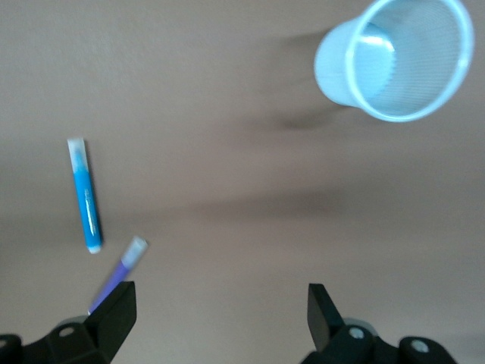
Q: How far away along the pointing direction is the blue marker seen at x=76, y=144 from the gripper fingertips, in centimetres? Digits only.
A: 16.0
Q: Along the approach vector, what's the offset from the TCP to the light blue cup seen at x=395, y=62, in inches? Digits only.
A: 5.8
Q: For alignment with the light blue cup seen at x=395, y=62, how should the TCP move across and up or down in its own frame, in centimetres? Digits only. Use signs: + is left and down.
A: (-16.4, -16.5)
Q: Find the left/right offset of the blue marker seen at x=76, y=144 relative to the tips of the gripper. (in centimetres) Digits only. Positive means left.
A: 16.7
